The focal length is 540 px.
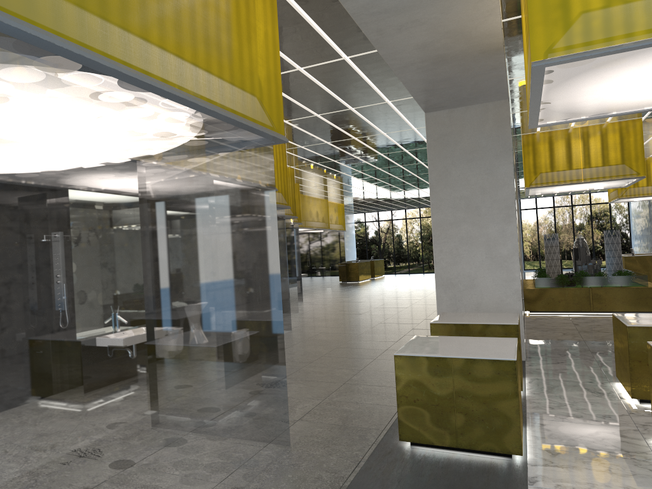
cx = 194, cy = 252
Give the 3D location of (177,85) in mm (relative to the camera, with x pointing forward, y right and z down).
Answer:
(4796, -141, -1475)

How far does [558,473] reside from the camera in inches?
223

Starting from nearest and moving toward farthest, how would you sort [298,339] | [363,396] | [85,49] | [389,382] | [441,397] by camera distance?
[85,49], [441,397], [363,396], [389,382], [298,339]

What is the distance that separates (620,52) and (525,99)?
9.51 metres

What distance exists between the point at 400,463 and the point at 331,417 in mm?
1856

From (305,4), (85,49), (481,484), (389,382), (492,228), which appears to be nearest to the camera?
(85,49)

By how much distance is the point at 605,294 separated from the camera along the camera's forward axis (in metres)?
17.0

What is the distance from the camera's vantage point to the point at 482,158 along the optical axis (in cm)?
1141

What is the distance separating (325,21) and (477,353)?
204 inches

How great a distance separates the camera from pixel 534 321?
16420 mm

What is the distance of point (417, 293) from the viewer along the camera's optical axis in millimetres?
28115

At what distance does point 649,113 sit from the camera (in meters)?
15.6

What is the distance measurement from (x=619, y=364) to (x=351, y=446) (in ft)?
17.0

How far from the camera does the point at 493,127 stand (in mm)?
11286

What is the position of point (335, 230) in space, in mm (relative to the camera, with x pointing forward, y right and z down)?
(38488, 10056, -1601)

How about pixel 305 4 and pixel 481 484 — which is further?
pixel 305 4

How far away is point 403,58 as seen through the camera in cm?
844

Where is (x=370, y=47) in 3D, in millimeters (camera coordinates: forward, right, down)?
(9337, 3053, -3528)

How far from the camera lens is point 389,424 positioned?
7519 mm

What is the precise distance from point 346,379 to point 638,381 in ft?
14.1

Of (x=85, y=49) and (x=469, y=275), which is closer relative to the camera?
(x=85, y=49)

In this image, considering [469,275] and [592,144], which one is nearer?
[469,275]

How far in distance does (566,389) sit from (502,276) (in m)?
3.02
